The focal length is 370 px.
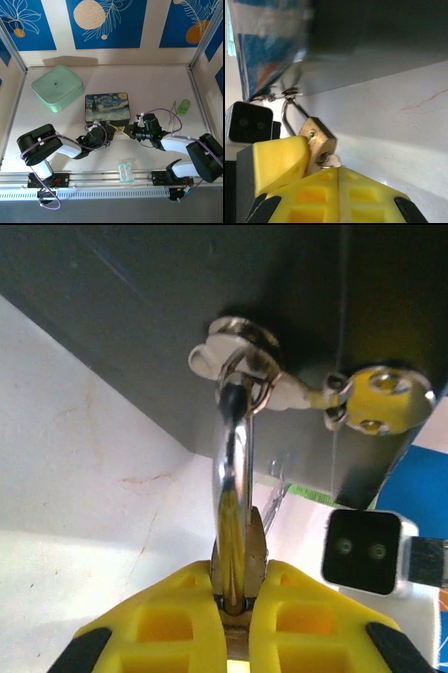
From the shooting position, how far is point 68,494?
111 mm

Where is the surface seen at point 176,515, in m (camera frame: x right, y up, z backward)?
(-0.024, -0.034, -0.187)

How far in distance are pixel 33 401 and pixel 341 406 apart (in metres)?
0.073

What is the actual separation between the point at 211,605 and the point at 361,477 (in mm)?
70

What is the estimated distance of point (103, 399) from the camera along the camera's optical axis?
0.372 ft

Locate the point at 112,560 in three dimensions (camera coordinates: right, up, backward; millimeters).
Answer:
(-43, -43, -144)

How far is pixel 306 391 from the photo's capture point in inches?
2.58

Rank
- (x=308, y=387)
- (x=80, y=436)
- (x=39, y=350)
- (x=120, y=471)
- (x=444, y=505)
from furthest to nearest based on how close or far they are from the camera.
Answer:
1. (x=444, y=505)
2. (x=120, y=471)
3. (x=80, y=436)
4. (x=39, y=350)
5. (x=308, y=387)

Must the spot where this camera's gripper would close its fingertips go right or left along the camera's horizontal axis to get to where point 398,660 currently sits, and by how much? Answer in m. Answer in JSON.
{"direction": "right", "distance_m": 0.022}

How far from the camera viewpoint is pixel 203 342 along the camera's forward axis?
66 mm

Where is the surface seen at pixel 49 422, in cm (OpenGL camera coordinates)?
(-4.6, 0.7, -9.7)

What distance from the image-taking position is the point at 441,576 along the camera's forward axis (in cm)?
17.5

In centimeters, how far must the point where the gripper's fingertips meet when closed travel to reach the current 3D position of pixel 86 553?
6.1

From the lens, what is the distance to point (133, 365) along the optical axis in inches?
3.47

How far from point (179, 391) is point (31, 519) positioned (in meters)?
0.054

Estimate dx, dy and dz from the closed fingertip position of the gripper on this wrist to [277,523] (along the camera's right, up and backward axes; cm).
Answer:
(7.0, -6.6, -40.5)

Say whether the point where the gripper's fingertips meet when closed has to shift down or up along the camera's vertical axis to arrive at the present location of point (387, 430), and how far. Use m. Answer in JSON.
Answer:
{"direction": "up", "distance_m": 0.038}

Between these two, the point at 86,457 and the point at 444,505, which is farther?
the point at 444,505

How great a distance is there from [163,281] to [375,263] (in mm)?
29

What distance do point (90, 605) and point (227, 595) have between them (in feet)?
0.286

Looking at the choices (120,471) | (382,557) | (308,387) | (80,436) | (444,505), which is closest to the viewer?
(308,387)

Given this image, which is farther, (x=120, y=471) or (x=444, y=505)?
(x=444, y=505)

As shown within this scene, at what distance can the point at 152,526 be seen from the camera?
0.167 meters

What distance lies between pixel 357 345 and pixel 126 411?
0.090 metres

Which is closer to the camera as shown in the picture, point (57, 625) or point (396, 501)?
point (57, 625)

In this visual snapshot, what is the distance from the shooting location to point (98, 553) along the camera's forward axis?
0.439 ft

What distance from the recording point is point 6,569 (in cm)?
9.8
